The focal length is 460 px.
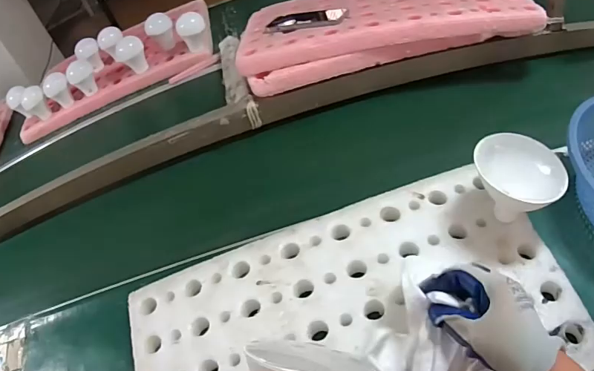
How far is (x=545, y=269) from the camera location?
1.622ft

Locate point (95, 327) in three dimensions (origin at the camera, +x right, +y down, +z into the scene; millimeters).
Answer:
(-309, 204, 621)

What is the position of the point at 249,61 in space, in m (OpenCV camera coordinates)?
(-0.079, -0.213, 0.757)

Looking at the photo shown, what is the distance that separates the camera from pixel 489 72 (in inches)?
32.17

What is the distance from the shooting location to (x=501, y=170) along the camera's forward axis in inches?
19.43

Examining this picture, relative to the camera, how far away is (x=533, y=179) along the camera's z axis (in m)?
0.485

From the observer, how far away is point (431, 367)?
0.380 metres

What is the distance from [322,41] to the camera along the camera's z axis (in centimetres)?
71.6

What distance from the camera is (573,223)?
561mm

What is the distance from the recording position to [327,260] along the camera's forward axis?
1.863 ft

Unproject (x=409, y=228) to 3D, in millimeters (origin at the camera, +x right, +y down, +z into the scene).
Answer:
(145, 52, 575)

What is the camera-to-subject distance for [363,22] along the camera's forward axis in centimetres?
74.5
